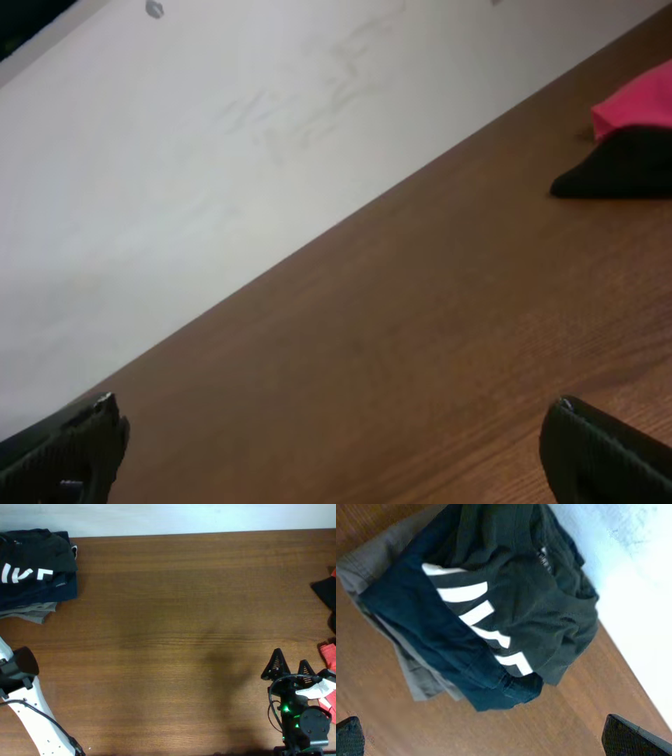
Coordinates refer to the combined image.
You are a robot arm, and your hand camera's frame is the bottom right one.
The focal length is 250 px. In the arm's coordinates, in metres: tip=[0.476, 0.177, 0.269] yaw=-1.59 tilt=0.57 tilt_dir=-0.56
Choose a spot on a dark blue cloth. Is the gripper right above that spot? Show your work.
Dark blue cloth: at (424, 633)
Spot straight below the gripper: (424, 670)
Offset right in the image ≈ -0.006 m
Offset up in the image ≈ 0.047 m
Image right, in the arm's axes = (cos(yaw), sin(yaw)) = (cos(-1.59), sin(-1.59)) = (-0.019, -1.000)
Image up, in the arm's axes = (-sin(yaw), cos(yaw)) = (1.000, -0.019)
Move = offset right · image right + offset up · image up = -0.006 · (-0.019, -1.000) + 0.047 · (1.000, -0.019) = (0.047, 0.005) m
Goal = tip + move = (0.476, 0.177) + (0.047, 0.005) = (0.523, 0.182) m
Length of the move = √(0.047² + 0.005²) = 0.047 m
Lined up (within 0.02 m)? 0.047 ≥ 0.02, so no
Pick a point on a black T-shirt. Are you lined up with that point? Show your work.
Black T-shirt: at (545, 595)
Spot straight below the gripper: (424, 670)
Offset right in the image ≈ 0.121 m
Offset up in the image ≈ 0.090 m
Image right, in the arm's axes = (cos(yaw), sin(yaw)) = (cos(-1.59), sin(-1.59)) = (-0.019, -1.000)
Image up, in the arm's axes = (-sin(yaw), cos(yaw)) = (1.000, -0.019)
Move = offset right · image right + offset up · image up = 0.121 · (-0.019, -1.000) + 0.090 · (1.000, -0.019) = (0.088, -0.123) m
Goal = tip + move = (0.476, 0.177) + (0.088, -0.123) = (0.564, 0.054) m
Length of the move = √(0.088² + (-0.123)²) = 0.151 m
Lined up (within 0.02 m)? 0.151 ≥ 0.02, so no
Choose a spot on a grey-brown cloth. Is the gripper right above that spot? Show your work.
Grey-brown cloth: at (385, 550)
Spot straight below the gripper: (424, 670)
Offset right in the image ≈ -0.052 m
Offset up in the image ≈ 0.152 m
Image right, in the arm's axes = (cos(yaw), sin(yaw)) = (cos(-1.59), sin(-1.59)) = (-0.019, -1.000)
Image up, in the arm's axes = (-sin(yaw), cos(yaw)) = (1.000, -0.019)
Move = offset right · image right + offset up · image up = -0.052 · (-0.019, -1.000) + 0.152 · (1.000, -0.019) = (0.153, 0.049) m
Goal = tip + move = (0.476, 0.177) + (0.153, 0.049) = (0.629, 0.226) m
Length of the move = √(0.153² + 0.049²) = 0.161 m
Lined up (within 0.02 m)? 0.161 ≥ 0.02, so no
